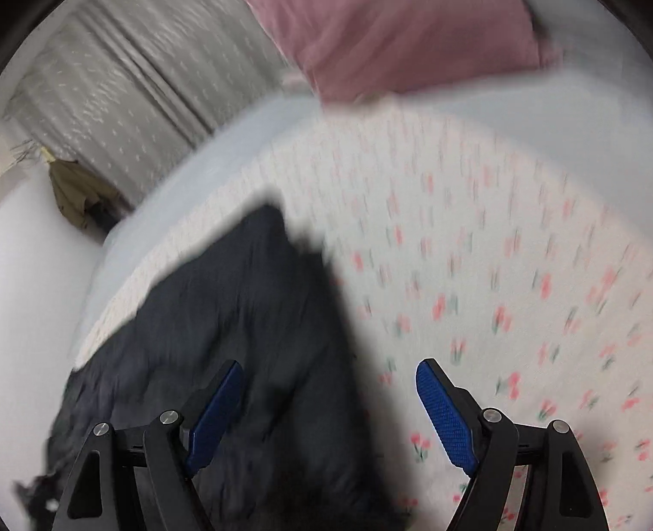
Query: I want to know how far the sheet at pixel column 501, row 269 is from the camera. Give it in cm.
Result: 17.5 cm
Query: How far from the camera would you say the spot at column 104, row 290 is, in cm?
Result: 75.0 cm
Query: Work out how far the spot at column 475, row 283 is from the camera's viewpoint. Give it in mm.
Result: 180 mm
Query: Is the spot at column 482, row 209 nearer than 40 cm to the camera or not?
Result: Yep
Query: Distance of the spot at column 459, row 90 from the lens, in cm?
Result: 36.2 cm
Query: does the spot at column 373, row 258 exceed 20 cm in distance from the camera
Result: Yep
